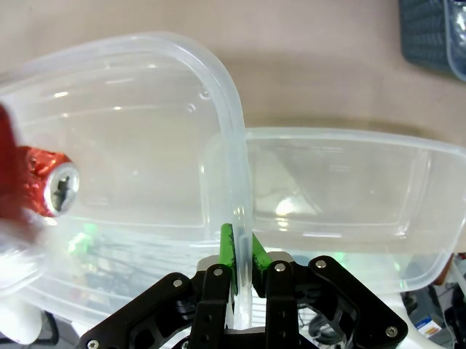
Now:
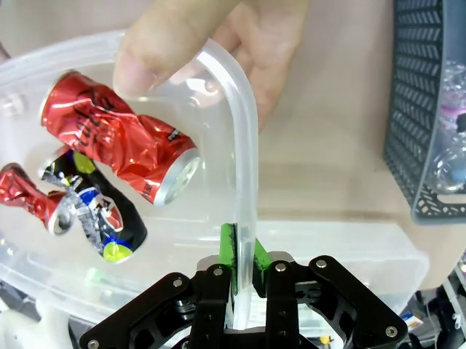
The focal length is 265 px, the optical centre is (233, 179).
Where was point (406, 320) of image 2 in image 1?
[424, 325]
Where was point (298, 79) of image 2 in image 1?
out of view
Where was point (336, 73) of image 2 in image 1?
out of view
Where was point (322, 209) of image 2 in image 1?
[345, 114]
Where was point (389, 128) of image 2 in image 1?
[404, 18]
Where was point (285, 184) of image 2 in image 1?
[299, 77]
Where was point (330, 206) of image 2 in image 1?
[353, 109]
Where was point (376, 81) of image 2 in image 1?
out of view
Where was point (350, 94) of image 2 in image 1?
out of view
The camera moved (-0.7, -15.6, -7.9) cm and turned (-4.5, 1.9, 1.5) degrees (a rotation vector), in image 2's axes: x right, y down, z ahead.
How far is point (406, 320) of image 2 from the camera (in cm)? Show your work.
In image 1: (424, 325)
Lens distortion: too large to triangulate
Estimated depth ≈ 121.9 cm
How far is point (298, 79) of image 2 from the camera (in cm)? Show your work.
In image 1: out of view, so can't triangulate
Estimated depth ≈ 29.8 cm
